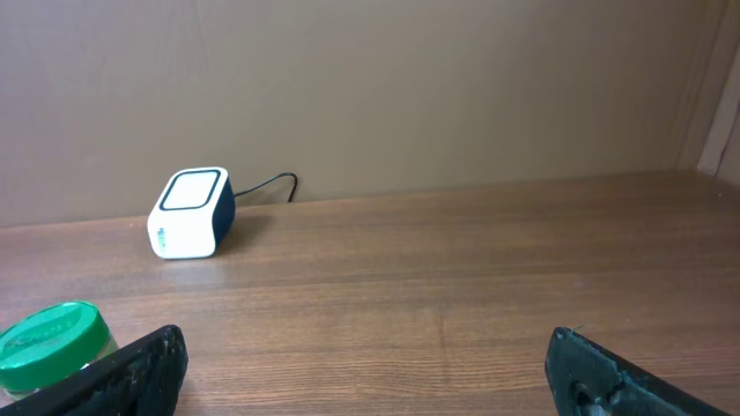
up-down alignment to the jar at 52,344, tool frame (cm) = 11.7 down
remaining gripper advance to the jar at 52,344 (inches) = 4.5
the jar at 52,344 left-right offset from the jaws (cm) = 21.2 to the left
